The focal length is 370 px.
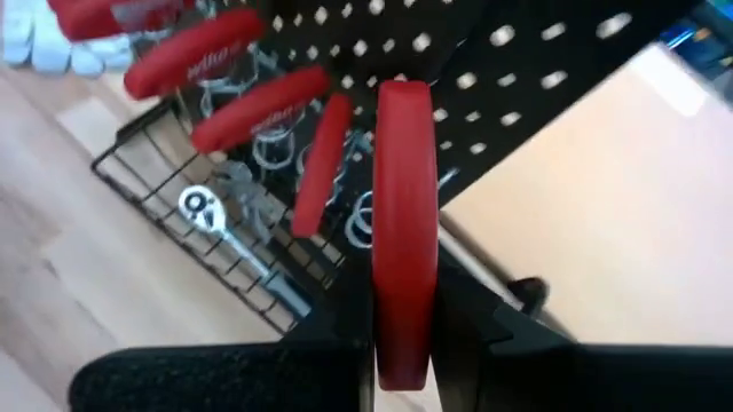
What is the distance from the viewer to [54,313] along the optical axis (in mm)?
321

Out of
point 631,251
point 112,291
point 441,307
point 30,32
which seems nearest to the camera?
point 441,307

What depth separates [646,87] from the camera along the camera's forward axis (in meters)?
0.738

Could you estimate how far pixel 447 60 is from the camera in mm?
152

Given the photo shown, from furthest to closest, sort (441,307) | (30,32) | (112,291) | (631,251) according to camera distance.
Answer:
(631,251) > (30,32) > (112,291) > (441,307)

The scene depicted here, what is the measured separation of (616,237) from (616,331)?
144 mm

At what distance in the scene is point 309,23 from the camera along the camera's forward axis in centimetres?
18.2

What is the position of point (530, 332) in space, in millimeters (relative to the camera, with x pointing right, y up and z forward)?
(27, -21, 62)

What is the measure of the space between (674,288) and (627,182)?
180 mm

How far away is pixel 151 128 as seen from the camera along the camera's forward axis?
40.2cm

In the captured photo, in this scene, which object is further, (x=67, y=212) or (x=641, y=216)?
(x=641, y=216)

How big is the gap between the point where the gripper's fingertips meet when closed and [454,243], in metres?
0.371

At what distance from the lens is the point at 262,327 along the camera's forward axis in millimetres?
366

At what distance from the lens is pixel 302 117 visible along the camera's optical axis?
228 mm

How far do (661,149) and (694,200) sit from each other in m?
0.107

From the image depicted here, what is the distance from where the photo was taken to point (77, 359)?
314 millimetres

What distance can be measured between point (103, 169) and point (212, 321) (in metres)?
0.191

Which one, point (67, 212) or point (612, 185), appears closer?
point (67, 212)

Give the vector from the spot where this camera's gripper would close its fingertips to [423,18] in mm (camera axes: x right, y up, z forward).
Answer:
(10, 94, 37)

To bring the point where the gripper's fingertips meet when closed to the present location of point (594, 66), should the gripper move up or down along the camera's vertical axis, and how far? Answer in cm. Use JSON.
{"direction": "up", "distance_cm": 6.5}

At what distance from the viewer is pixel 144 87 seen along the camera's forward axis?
0.168 metres

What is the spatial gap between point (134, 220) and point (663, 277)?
72.3 centimetres

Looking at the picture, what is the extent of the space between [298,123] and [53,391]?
307 millimetres

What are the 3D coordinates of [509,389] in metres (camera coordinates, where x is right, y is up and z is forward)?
(0.020, -0.026, 0.053)

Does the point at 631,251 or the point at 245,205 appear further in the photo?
the point at 631,251

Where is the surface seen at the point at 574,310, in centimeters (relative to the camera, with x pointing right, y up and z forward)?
(27.1, -13.8, 49.4)

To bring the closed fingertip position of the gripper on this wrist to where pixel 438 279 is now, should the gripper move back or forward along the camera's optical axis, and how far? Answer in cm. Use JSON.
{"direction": "back", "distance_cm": 2.4}
